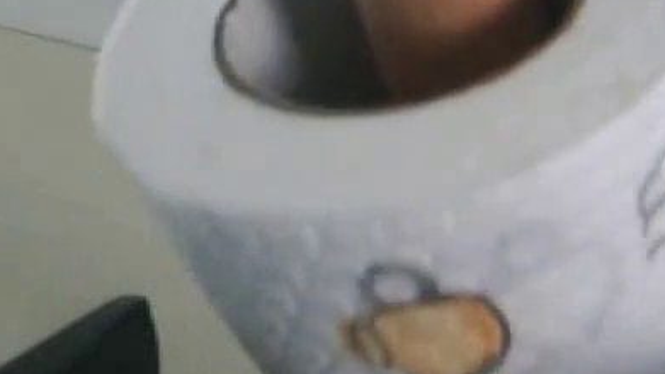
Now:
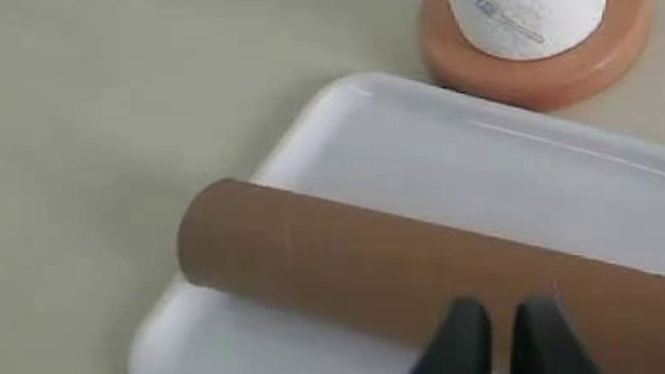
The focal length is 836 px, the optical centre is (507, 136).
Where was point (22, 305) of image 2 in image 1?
out of view
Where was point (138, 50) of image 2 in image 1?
out of view
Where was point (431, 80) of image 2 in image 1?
out of view
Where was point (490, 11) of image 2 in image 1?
out of view
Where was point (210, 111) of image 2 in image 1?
out of view
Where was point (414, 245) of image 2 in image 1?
out of view
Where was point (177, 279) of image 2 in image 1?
out of view
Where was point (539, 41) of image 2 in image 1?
out of view
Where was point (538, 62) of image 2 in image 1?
out of view
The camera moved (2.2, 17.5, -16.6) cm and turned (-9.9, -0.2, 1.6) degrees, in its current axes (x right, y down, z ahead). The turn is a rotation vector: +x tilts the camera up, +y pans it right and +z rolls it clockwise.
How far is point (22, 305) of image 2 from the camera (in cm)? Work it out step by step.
In image 1: out of view, so can't triangulate
Estimated depth ≈ 42.1 cm
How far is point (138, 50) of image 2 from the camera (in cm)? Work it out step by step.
In image 1: out of view, so can't triangulate
Estimated depth ≈ 54.0 cm
